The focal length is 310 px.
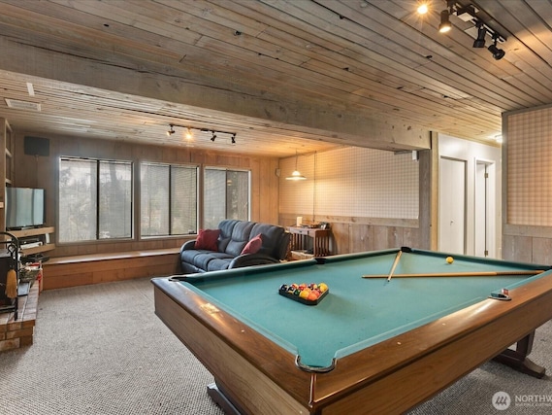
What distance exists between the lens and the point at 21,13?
71.1 inches

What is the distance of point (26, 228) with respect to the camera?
4565mm

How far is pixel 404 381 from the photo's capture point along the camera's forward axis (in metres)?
0.98

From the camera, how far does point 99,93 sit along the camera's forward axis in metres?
2.41

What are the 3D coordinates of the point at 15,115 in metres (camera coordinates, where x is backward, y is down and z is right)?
(-3.93, -1.17, -3.31)

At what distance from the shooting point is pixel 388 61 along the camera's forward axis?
2431 mm

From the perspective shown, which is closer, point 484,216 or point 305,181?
point 484,216

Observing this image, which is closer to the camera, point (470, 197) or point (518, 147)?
point (518, 147)

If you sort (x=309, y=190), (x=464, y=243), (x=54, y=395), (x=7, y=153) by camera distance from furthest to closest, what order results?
1. (x=309, y=190)
2. (x=464, y=243)
3. (x=7, y=153)
4. (x=54, y=395)

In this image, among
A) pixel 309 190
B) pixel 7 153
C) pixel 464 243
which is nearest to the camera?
pixel 7 153

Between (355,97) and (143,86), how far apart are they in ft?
6.72

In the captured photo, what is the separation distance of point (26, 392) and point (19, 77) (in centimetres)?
214

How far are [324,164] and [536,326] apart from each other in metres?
5.14

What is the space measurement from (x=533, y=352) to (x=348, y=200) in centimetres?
366

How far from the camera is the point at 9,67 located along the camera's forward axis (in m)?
2.01

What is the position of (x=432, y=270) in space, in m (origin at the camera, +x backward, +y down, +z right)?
(-2.48, 0.49, 1.22)

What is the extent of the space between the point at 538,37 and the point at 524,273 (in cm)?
162

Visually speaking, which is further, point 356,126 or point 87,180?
point 87,180

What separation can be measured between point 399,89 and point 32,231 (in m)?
5.23

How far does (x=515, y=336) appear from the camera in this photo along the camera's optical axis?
5.08ft

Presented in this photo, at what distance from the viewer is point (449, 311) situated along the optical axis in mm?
1434

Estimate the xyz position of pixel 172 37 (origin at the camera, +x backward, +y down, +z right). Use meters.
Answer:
(-2.08, -1.13, -0.69)

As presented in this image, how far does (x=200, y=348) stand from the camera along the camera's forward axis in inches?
52.2
